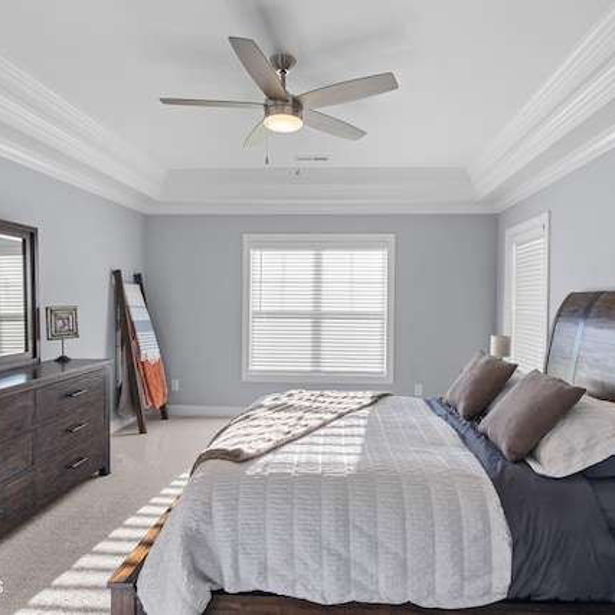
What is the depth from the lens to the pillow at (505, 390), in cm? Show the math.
Edge pixels: (528, 370), (485, 416)
True size across the line of sight ≈ 37.8 cm
Apparent size = √((528 − 485)² + (416 − 370)²) = 63 px
Focal length ≈ 440 px
Depth = focal length × true size ÷ apparent size = 440 × 37.8 ÷ 63 = 264.0 cm
